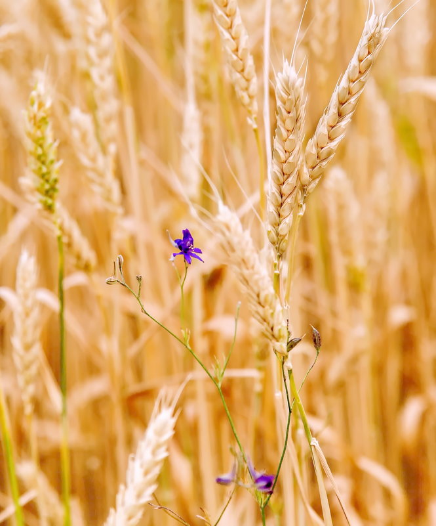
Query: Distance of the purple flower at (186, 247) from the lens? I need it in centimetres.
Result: Around 34.9 centimetres
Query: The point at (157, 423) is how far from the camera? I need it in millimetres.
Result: Around 358 millimetres
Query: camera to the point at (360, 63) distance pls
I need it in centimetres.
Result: Around 31.7 centimetres
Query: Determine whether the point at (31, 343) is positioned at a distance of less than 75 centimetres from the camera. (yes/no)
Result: Yes
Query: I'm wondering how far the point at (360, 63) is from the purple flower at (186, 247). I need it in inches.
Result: Around 4.5 inches
